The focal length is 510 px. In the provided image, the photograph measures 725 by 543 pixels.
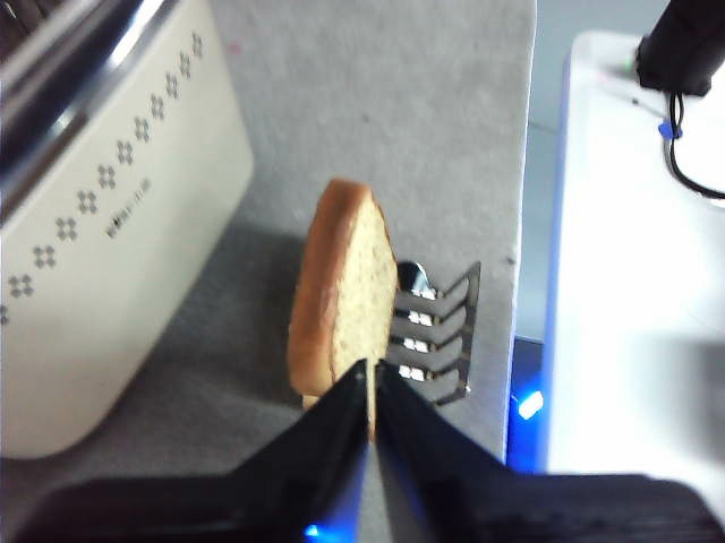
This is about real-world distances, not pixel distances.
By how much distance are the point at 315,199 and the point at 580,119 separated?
0.228 m

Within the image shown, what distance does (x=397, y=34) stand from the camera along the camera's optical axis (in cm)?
45.1

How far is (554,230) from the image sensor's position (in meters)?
0.388

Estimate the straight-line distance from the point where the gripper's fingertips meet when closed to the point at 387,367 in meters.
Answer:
0.007

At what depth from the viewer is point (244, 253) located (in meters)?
0.360

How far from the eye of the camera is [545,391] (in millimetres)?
340

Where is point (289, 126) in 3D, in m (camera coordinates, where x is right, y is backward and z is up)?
(-0.064, -0.406, 0.115)

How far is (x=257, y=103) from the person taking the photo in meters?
0.413

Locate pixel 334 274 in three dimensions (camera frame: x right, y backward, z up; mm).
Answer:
(-13, -187, -1)

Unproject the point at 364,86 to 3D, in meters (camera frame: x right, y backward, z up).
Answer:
(-0.006, -0.425, 0.153)

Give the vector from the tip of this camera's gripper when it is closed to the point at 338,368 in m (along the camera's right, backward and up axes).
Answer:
(-0.013, -0.069, -0.006)

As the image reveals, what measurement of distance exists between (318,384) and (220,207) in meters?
0.182

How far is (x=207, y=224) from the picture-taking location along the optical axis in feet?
1.052

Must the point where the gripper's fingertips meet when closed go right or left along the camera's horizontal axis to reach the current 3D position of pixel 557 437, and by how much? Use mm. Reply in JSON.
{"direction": "right", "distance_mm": 117}

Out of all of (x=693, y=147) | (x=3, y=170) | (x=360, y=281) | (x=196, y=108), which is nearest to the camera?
(x=3, y=170)

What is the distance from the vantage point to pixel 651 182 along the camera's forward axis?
1.318ft

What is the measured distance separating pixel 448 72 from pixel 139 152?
291mm

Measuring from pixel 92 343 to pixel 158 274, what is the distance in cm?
5.1

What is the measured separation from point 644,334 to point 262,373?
0.258 m

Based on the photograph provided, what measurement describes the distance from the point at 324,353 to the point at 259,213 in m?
0.213

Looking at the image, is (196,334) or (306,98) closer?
(196,334)

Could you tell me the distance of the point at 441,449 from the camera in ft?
0.279

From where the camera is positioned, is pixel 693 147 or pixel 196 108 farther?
pixel 693 147

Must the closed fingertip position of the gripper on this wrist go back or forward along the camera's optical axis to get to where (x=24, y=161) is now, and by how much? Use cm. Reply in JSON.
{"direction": "forward", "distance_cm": 5.2}

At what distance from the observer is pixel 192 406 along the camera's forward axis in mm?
317

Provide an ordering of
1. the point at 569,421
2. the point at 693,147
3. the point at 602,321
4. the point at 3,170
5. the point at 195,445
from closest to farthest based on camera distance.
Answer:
the point at 3,170, the point at 195,445, the point at 569,421, the point at 602,321, the point at 693,147

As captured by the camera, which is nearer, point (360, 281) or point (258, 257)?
point (360, 281)
